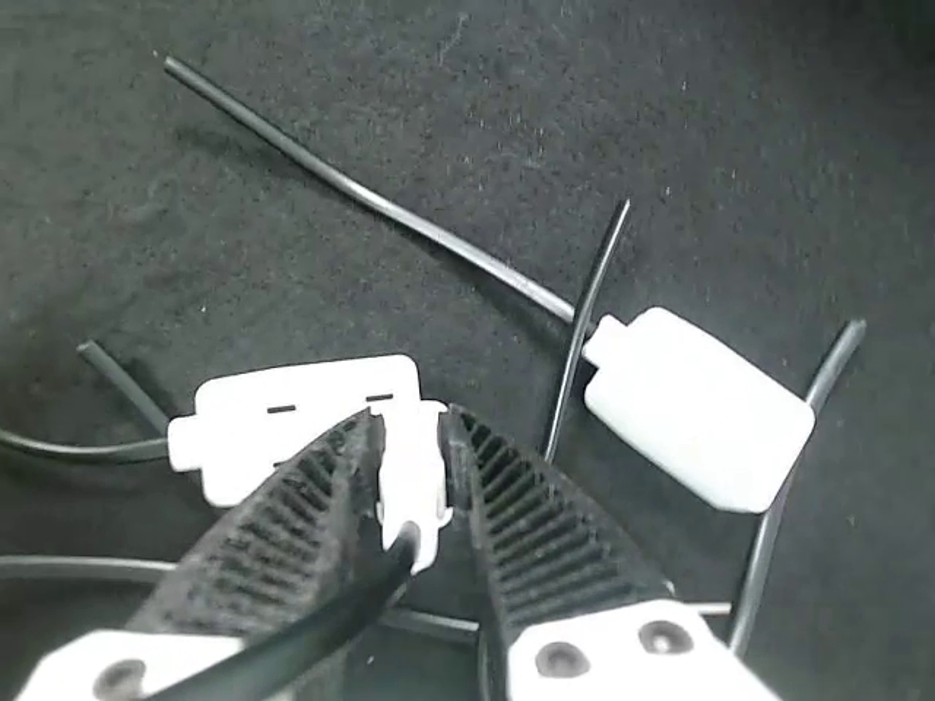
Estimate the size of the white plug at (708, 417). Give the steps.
Real size ≈ 5.6 cm
Endpoints: (593, 335), (787, 474)
Size in pixels = √((787 − 593)² + (474 − 335)²) = 239 px
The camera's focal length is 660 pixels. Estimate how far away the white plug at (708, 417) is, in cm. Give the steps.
Distance = focal length × real size ÷ size in pixels = 660 × 5.6 ÷ 239 = 15.5 cm
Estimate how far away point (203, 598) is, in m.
0.08
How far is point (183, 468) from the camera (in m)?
0.15
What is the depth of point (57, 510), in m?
0.16
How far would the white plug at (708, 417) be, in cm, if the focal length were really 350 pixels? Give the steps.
Distance = focal length × real size ÷ size in pixels = 350 × 5.6 ÷ 239 = 8.2 cm
